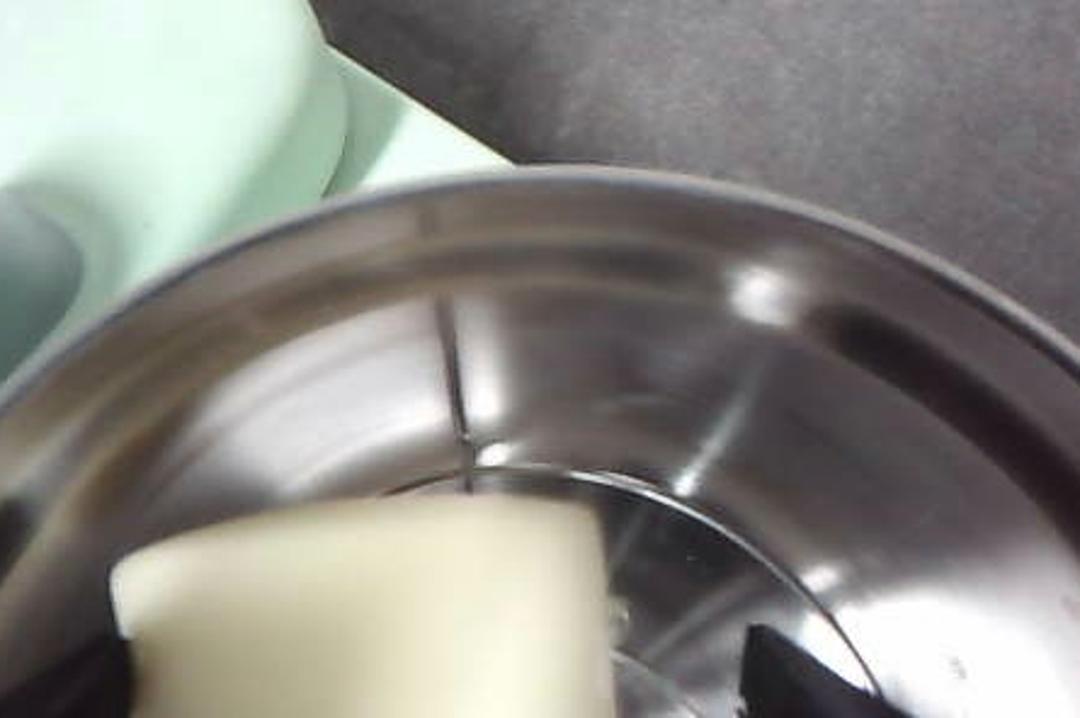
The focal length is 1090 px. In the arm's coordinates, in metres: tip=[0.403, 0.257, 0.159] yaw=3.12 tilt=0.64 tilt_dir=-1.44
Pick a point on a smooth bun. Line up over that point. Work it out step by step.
Smooth bun: pixel (370, 702)
Where the gripper would land: (443, 666)
Error right in the picture ≈ -0.007 m
Error up in the picture ≈ -0.004 m
Picture right, in the arm's axes = (cos(yaw), sin(yaw)) = (cos(3.12), sin(3.12)) = (-1.000, 0.022)
Picture up, in the arm's axes = (-sin(yaw), cos(yaw)) = (-0.022, -1.000)
Move = error right × picture right + error up × picture up = -0.007 × (-1.000, 0.022) + (-0.004) × (-0.022, -1.000) = (0.007, 0.004) m
Goal = tip + move = (0.403, 0.257) + (0.007, 0.004) = (0.410, 0.261) m
Distance to move = √(0.007² + 0.004²) = 0.008 m
Already lined up (within 0.02 m)? 0.008 < 0.02, so yes
